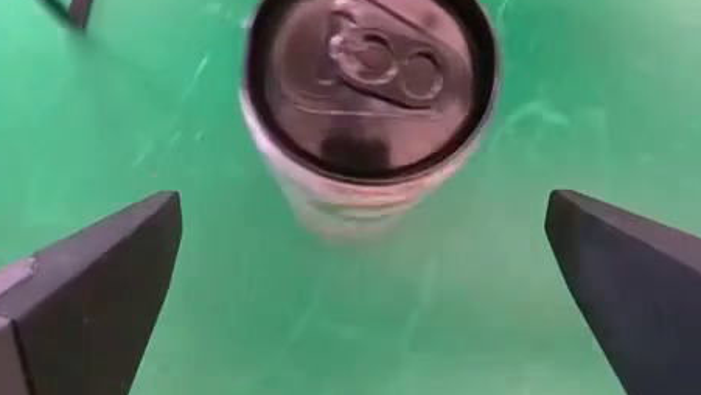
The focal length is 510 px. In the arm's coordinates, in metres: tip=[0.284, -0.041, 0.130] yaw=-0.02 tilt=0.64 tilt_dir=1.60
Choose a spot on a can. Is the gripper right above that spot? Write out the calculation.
Can: at (369, 87)
Where the gripper would land: (362, 253)
Error right in the image ~ -0.001 m
Error up in the image ~ 0.025 m
Image right, in the arm's axes = (cos(yaw), sin(yaw)) = (cos(-0.02), sin(-0.02)) = (1.000, -0.020)
Image up, in the arm's axes = (-sin(yaw), cos(yaw)) = (0.020, 1.000)
Move = error right * image right + error up * image up = -0.001 * (1.000, -0.020) + 0.025 * (0.020, 1.000) = (-0.001, 0.025) m
New position = tip + move = (0.284, -0.041) + (-0.001, 0.025) = (0.283, -0.016) m
Length of the move = sqrt((-0.001)**2 + 0.025**2) = 0.025 m
Lined up (within 0.02 m)? 0.025 >= 0.02, so no
